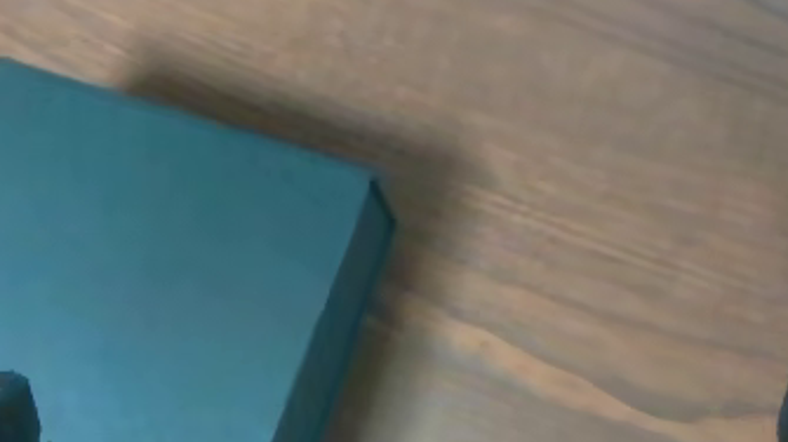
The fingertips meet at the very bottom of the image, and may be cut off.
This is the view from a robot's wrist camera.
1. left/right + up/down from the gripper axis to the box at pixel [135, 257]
4.4 in to the left, 4.2 in down
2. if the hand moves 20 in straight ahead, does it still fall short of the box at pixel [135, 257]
no
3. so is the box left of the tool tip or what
yes
